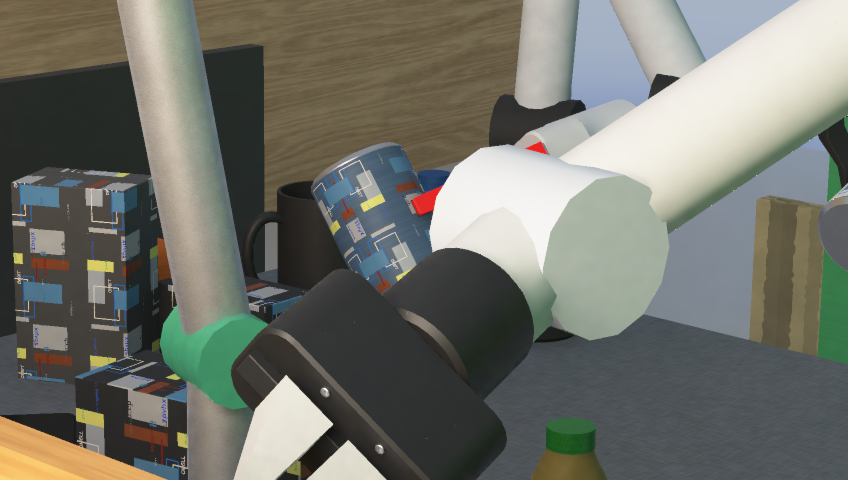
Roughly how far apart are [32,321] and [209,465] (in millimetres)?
448

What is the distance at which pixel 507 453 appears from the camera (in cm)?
152.9

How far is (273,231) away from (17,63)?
2.962ft

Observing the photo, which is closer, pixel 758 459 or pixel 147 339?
pixel 758 459

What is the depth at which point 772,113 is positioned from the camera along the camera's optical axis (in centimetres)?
102.8

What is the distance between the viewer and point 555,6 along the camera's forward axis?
1767 mm

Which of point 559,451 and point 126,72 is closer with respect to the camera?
point 559,451

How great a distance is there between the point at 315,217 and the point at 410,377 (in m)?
0.91

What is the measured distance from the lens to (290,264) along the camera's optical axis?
72.49 inches

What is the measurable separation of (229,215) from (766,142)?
1.161ft

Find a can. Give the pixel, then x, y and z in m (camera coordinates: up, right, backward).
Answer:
(375, 213), at (0.019, -0.034, -1.467)

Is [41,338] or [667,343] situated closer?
[41,338]

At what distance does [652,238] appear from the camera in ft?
3.37

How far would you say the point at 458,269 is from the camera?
0.96 meters

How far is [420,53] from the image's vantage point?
5934 mm

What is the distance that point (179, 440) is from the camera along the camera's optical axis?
143.5cm

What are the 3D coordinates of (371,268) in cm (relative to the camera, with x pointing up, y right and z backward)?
(-2.0, -3.7, -146.8)

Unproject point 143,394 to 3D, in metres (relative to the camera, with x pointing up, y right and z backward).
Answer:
(-0.107, -0.195, -1.444)
